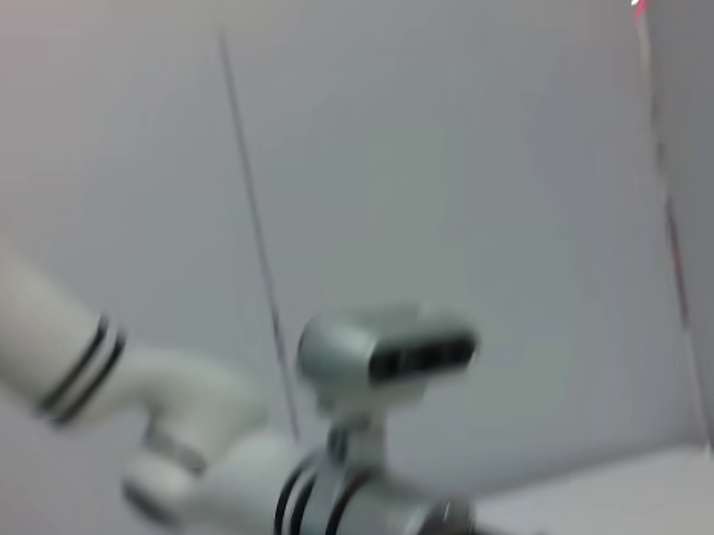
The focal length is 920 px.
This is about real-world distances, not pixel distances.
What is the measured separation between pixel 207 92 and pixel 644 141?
1.554 feet

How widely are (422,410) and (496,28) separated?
40.5 cm

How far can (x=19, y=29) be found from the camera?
0.855 meters

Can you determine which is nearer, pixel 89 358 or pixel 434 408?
pixel 89 358

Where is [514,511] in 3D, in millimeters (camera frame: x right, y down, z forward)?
(159, 247, 928)

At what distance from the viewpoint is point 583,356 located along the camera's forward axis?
3.295ft

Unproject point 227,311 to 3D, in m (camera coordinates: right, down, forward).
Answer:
(-0.127, 0.043, 0.906)

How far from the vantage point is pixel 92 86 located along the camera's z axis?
871 mm

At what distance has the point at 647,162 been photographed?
3.338 feet

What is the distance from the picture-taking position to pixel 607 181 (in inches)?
39.58

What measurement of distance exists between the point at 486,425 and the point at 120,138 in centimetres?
47.1

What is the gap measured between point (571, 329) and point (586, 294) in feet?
0.138

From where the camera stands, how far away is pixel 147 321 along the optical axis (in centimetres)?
88.7

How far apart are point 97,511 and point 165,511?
12.57 inches

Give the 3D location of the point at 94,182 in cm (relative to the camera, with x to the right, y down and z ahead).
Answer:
(-24.3, -7.8, 87.3)

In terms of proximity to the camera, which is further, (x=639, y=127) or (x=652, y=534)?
(x=639, y=127)

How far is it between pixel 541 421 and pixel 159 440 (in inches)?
20.48

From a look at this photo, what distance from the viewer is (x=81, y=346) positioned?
567 mm

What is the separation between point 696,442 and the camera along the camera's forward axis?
1.040 metres

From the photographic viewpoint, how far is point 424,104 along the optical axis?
0.951 metres

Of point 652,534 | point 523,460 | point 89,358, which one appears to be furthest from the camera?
point 523,460

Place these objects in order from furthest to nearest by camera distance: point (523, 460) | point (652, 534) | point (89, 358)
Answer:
point (523, 460), point (652, 534), point (89, 358)
